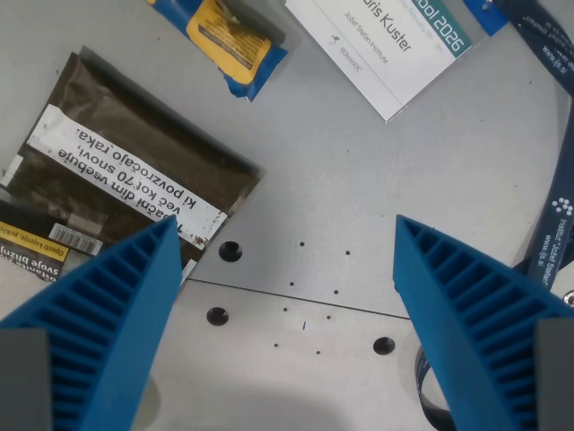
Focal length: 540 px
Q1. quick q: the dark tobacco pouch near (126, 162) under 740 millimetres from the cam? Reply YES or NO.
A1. YES

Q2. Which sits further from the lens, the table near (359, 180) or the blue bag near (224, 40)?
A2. the table

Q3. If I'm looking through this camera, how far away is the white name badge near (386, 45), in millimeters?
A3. 352 millimetres

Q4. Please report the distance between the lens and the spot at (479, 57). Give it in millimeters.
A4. 356 millimetres

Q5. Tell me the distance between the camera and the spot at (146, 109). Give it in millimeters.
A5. 366 millimetres

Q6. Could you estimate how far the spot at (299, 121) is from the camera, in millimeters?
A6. 374 millimetres

